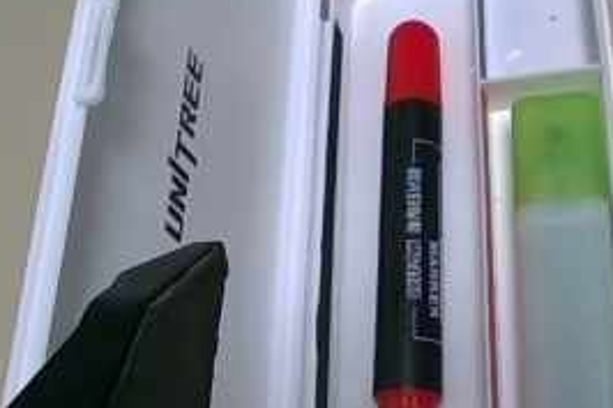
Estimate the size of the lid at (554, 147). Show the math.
Physical size ≈ 2.6 cm
Endpoints: (512, 150), (604, 145)
Size in pixels = sqrt((604 - 512)^2 + (150 - 145)^2) = 92 px
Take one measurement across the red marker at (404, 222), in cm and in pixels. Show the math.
Physical size ≈ 1.6 cm
Endpoints: (381, 222), (439, 222)
Size in pixels = 439 - 381 = 58 px
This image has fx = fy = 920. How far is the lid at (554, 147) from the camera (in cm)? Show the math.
Depth = focal length * physical size / size in pixels = 920 * 2.6 / 92 = 26.0 cm
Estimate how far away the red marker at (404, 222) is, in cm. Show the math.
Depth = focal length * physical size / size in pixels = 920 * 1.6 / 58 = 25.4 cm
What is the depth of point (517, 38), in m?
0.29
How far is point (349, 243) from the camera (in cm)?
26.9
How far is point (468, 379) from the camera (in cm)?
24.3
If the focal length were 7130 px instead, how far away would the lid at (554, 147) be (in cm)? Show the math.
Depth = focal length * physical size / size in pixels = 7130 * 2.6 / 92 = 201.5 cm
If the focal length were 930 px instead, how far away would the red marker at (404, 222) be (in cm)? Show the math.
Depth = focal length * physical size / size in pixels = 930 * 1.6 / 58 = 25.7 cm
